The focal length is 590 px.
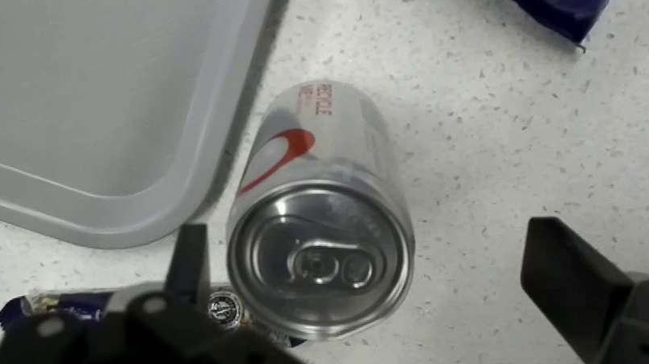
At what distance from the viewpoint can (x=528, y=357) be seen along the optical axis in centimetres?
31.9

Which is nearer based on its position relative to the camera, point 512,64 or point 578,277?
point 578,277

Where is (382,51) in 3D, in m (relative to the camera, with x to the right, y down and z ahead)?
(0.024, -0.055, 0.250)

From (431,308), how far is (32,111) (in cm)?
21.7

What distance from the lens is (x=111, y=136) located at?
262 mm

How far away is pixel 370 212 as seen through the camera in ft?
0.514

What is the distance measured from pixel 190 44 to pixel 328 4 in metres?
0.060

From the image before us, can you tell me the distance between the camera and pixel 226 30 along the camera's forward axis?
23.6 centimetres

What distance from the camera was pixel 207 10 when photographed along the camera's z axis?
23.8 cm

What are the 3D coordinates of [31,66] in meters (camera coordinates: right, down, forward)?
(-0.130, -0.051, 0.247)

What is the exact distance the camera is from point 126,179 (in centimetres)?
27.2

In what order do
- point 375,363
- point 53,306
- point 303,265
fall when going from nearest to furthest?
point 303,265 < point 53,306 < point 375,363

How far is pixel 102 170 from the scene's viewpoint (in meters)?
0.269

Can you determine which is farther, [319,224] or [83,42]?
[83,42]

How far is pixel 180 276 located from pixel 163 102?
14.7cm

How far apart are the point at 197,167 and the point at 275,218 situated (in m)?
0.107

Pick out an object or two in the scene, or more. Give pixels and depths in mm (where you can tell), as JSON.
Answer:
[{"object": "snack bar", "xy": [82, 304]}, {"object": "silver Coke can", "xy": [319, 209], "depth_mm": 157}, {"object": "bench", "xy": [484, 161], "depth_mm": 272}, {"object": "grey tray", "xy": [58, 40], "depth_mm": 242}]

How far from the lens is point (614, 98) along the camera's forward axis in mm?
260
